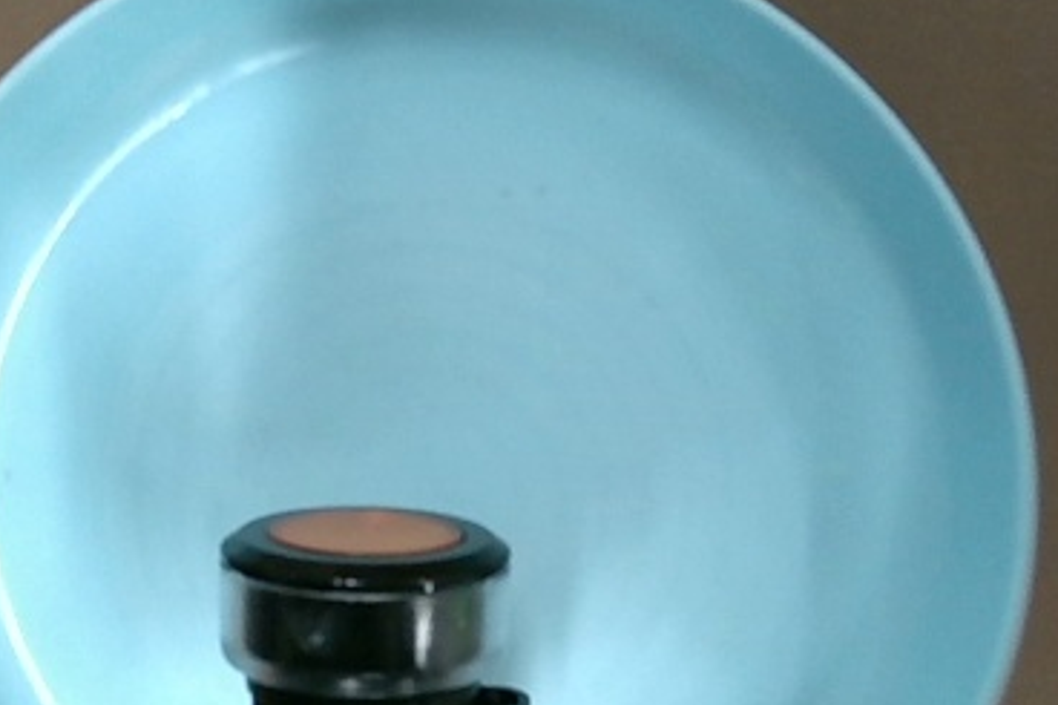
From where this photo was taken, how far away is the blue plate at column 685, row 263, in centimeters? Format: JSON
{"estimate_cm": 17.9}
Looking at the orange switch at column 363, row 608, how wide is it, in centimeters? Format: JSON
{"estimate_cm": 3.0}
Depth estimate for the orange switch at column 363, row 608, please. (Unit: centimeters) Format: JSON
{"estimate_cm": 12.3}
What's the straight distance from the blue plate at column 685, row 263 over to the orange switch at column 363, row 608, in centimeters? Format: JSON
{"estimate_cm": 8.7}
